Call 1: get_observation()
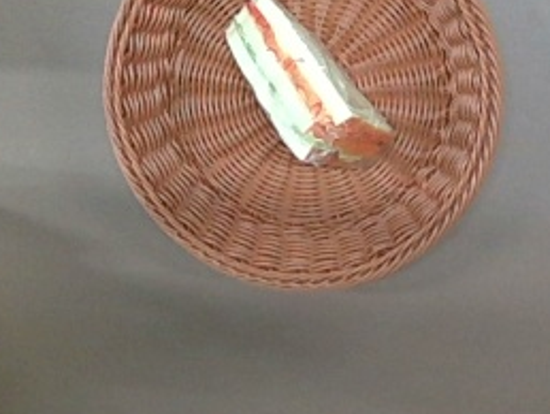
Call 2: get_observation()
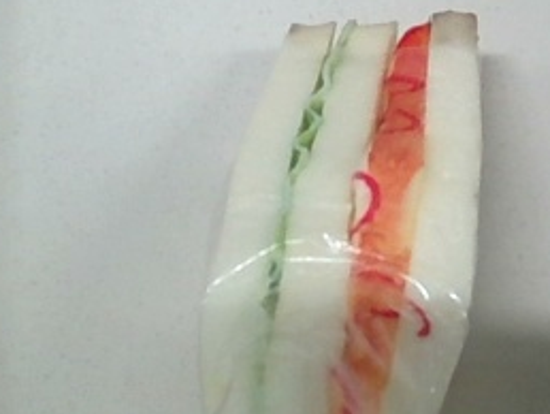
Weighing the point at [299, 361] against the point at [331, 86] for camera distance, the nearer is the point at [299, 361].
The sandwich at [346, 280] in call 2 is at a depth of 13.5 centimetres.
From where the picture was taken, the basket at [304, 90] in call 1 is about 55.5 centimetres away.
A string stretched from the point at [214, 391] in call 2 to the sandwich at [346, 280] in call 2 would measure 2.7 centimetres.
